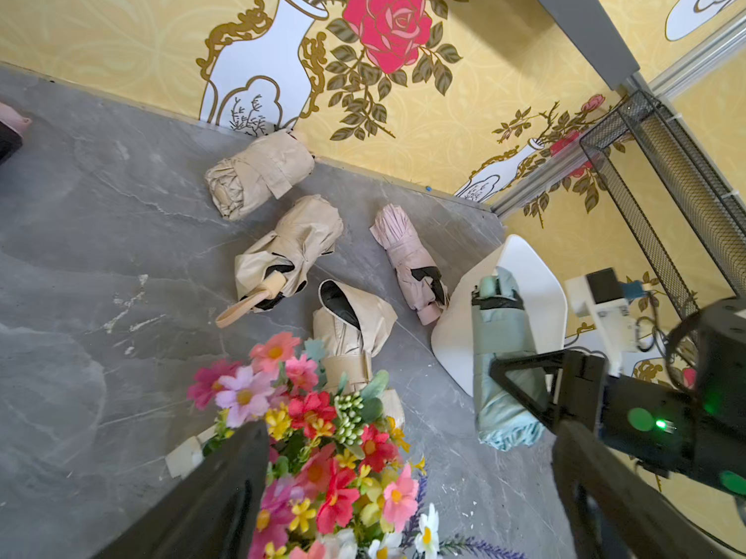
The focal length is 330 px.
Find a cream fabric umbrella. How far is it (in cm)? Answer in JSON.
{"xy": [273, 265], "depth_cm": 37.0}
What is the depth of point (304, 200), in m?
0.449
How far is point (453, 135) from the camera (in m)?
0.661
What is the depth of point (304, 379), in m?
0.235
